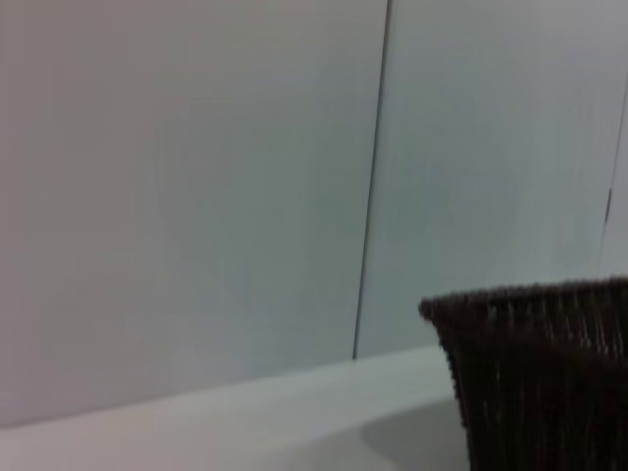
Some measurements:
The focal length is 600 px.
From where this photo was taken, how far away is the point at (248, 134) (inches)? 19.7 inches
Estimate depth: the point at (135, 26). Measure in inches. 17.0 inches
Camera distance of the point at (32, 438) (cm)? 44.0 centimetres
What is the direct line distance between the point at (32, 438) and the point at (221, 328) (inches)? 6.5 inches
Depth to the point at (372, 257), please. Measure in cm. 60.0 centimetres
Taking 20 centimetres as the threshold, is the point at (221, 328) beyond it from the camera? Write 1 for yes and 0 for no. 1
